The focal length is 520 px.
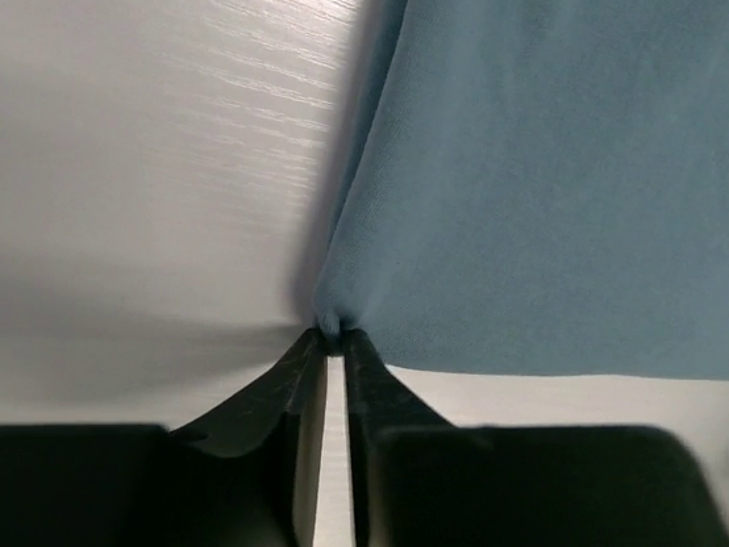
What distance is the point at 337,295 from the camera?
0.471 feet

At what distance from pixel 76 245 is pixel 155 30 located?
50 millimetres

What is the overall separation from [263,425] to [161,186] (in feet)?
0.221

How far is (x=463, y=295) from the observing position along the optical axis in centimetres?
16.1

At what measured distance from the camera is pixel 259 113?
121mm

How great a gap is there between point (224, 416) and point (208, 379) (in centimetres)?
6.2

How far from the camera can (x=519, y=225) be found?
160 mm

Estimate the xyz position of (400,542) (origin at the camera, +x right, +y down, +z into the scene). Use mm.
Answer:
(2, 15, 29)

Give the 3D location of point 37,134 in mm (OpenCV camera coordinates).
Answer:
(-68, -29, 105)

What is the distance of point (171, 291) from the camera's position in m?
0.128

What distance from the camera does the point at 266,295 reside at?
5.44 inches

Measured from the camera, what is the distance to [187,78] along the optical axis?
112 millimetres

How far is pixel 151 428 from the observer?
3.4 cm

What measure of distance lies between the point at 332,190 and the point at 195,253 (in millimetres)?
38

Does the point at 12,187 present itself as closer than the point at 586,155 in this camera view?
Yes

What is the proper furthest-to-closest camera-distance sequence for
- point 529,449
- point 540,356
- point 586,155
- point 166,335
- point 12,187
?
point 540,356
point 586,155
point 166,335
point 12,187
point 529,449

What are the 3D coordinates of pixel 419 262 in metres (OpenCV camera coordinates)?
(0.016, -0.003, 0.150)

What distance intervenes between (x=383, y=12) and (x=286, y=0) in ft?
0.076

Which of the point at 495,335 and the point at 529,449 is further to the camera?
the point at 495,335

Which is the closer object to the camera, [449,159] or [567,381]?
[449,159]

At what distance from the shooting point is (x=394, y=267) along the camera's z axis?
14.7 cm

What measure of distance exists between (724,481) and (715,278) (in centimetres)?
14.8

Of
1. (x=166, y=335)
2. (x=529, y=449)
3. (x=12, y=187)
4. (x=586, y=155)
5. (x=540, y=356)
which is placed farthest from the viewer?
(x=540, y=356)
